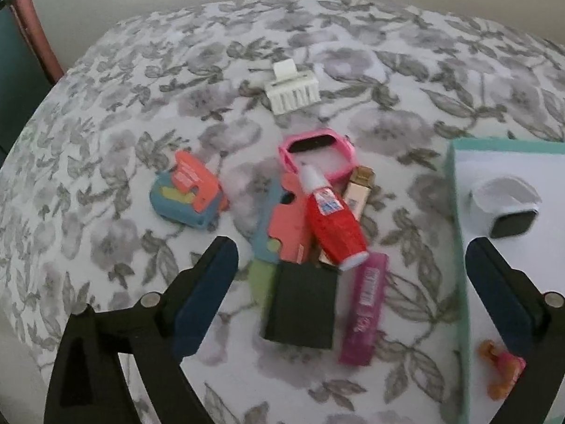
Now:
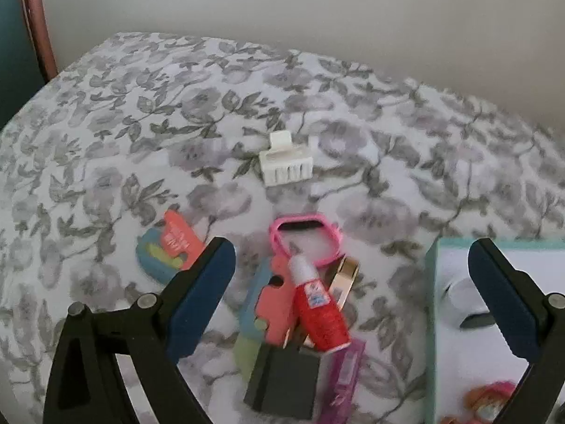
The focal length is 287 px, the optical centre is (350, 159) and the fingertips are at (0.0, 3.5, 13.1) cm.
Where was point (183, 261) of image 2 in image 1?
[194, 196]
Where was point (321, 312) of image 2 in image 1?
[334, 218]
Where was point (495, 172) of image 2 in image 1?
[508, 81]
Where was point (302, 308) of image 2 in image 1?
[314, 218]
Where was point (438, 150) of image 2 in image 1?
[446, 63]
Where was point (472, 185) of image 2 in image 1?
[486, 94]
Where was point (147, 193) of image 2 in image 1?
[159, 144]
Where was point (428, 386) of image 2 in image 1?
[461, 307]
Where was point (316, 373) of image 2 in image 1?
[334, 293]
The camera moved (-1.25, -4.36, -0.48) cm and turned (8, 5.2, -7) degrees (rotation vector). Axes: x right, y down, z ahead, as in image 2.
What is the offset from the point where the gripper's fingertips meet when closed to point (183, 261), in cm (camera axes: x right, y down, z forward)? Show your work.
Match in image 1: (194, 196)
Lens distortion: too large to triangulate
Depth by eye: about 19.6 cm
Right of the camera: about -13.7 cm
Down from the camera: about 8.4 cm
Offset = (right, down, depth) - fingertips = (-13.7, 8.4, 19.6) - (0.0, 3.5, 13.1) = (-13.7, 4.9, 6.5) cm
Between the fingers? no
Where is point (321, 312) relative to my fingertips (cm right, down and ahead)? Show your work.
Match in image 1: (334, 218)
Lens distortion: too large to triangulate
Depth by eye: about 17.2 cm
Right of the camera: about -1.9 cm
Down from the camera: about 10.2 cm
Offset = (right, down, depth) - fingertips = (-1.9, 10.2, 17.2) - (0.0, 3.5, 13.1) = (-1.9, 6.7, 4.1) cm
Between the fingers? no
